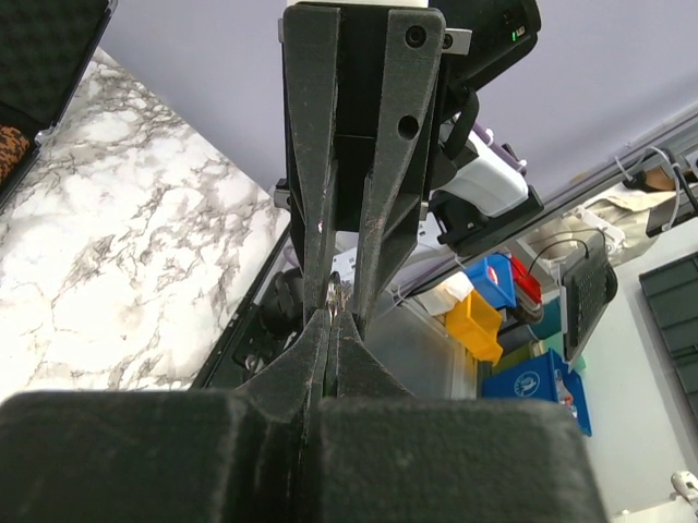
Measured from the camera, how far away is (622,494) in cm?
196.6

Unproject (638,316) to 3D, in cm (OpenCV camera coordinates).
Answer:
(165.7, 28.8, 244.4)

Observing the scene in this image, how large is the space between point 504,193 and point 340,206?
308 mm

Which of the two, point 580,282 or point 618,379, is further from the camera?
point 618,379

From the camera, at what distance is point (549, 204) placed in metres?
0.765

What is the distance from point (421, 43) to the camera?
159 millimetres

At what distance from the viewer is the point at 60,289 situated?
1.731ft

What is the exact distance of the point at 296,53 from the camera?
16.2 cm

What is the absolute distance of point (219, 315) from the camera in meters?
0.665

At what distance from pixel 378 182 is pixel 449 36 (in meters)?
0.075

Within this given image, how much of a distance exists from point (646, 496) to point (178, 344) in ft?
7.306

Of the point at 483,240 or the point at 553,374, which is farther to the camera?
the point at 553,374

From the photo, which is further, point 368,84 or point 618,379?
point 618,379

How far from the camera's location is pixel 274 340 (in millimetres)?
703

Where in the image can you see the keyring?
(333,295)

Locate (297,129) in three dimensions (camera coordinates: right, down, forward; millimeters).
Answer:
(-21, -53, 165)

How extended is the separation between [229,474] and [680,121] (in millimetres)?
821

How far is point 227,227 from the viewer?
75.8 centimetres
